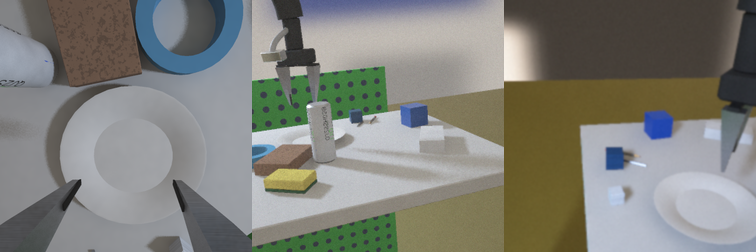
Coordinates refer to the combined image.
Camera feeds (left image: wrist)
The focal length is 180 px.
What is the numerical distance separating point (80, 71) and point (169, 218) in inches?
9.30

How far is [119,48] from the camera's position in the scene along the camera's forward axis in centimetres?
18.8

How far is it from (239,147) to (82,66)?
224 mm

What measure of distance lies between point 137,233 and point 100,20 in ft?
0.949

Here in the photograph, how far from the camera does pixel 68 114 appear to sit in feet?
0.774

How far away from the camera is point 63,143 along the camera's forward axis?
227 millimetres

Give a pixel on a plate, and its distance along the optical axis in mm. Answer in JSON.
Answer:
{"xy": [132, 153], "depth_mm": 236}

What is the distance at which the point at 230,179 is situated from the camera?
23.8 cm

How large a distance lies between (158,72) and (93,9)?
9.6 cm

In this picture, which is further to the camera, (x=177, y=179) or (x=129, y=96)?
(x=177, y=179)

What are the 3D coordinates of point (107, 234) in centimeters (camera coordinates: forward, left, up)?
(27.0, 2.9, -16.5)

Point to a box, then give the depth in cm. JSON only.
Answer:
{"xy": [95, 40], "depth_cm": 18.9}

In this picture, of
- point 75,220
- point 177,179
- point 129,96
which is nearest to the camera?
point 129,96

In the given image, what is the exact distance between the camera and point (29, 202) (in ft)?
0.878

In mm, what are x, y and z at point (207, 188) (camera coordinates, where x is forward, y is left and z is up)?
(243, -117, -89)

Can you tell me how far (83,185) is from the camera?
241mm

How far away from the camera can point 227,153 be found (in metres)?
0.231

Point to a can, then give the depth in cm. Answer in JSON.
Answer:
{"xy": [7, 57], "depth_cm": 13.7}

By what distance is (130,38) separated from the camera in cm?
18.6
